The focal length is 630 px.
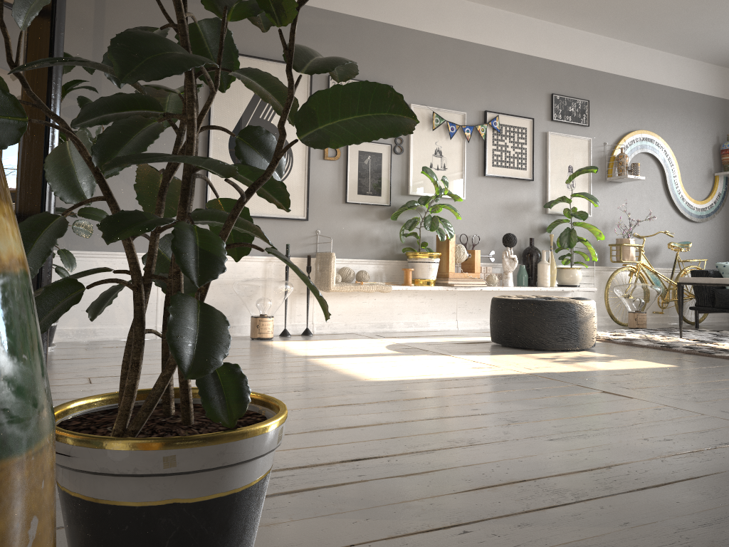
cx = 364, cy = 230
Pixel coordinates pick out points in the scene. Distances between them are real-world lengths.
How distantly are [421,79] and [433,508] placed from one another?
4.60 meters

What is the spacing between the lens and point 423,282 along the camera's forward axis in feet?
16.8

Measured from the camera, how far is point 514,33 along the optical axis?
6032 millimetres

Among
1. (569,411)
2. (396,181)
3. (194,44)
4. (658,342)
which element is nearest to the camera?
(194,44)

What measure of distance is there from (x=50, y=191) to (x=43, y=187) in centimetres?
2

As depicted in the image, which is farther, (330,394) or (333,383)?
(333,383)

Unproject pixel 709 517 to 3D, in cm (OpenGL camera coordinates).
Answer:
(74, -61, -134)

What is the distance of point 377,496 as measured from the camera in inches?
56.9

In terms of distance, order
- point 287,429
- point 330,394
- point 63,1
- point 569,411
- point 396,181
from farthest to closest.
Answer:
point 396,181 > point 330,394 > point 569,411 > point 287,429 > point 63,1

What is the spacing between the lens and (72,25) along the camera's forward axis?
14.0 ft

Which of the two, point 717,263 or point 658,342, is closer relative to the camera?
point 658,342

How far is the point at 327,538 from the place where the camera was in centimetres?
121

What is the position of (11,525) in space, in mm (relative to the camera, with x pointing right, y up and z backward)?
(-169, -141, -301)

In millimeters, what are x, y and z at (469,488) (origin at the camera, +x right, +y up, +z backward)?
(251, -616, -1505)

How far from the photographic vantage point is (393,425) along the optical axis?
6.85ft

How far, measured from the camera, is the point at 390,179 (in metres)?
5.31

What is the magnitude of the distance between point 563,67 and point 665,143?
5.21 ft

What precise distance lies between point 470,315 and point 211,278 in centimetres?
498

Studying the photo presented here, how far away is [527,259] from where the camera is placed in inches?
228

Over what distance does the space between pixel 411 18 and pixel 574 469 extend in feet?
15.1

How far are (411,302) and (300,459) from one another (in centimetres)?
373

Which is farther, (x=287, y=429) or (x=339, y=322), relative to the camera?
(x=339, y=322)

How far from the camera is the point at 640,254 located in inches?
249
